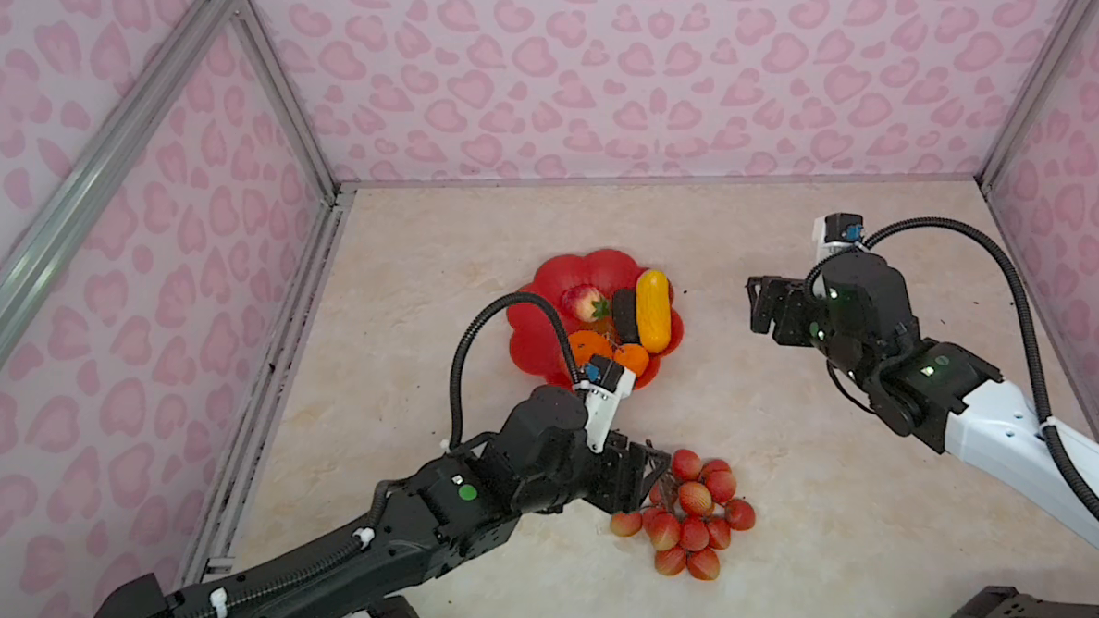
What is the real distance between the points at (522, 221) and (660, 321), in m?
0.35
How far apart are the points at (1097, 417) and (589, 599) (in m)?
0.76
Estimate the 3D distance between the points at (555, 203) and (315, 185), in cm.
43.2
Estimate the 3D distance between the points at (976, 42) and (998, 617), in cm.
80.4
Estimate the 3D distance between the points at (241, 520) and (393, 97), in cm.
65.1
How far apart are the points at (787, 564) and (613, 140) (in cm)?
71.3
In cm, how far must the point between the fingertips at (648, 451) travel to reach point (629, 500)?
9.6
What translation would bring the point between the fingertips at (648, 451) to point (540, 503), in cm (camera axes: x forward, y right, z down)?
-14.0, -10.5, 0.7
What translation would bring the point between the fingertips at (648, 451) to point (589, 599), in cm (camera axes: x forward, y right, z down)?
2.0, -6.7, 17.9
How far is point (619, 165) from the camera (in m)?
1.25
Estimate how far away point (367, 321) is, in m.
1.06
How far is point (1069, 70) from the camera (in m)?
1.05
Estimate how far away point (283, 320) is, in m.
1.11
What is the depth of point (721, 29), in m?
1.04
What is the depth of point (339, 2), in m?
1.00
